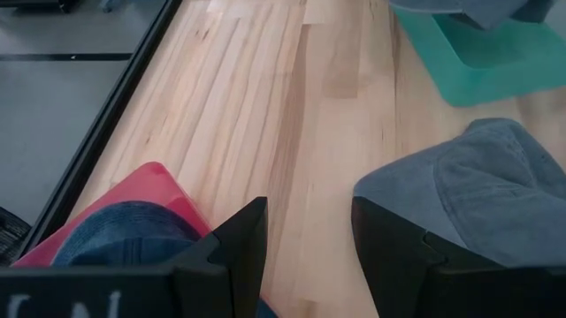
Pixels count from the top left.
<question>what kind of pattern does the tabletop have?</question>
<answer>it has wood grain running in long strips of lighter and darker tones.</answer>
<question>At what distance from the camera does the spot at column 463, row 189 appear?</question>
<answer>245 mm.</answer>
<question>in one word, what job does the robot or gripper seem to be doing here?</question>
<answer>sorting</answer>
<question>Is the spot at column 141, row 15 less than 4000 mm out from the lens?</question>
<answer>Yep.</answer>
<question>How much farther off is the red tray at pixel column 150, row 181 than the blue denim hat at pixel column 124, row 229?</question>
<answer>44 mm.</answer>
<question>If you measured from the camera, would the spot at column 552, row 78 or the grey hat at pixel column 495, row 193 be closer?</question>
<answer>The grey hat at pixel column 495, row 193.</answer>
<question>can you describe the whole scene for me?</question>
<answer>a dark gripper is held open over a light wooden table. there's a red container with dark blue fabric in it at the lower left, a green container at the upper right, and a grey-blue fabric item that looks like a cap lying on the table at the right. a grey floor shows past the table's black edge.</answer>
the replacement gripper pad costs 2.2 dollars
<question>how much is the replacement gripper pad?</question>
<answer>2.2 dollars</answer>
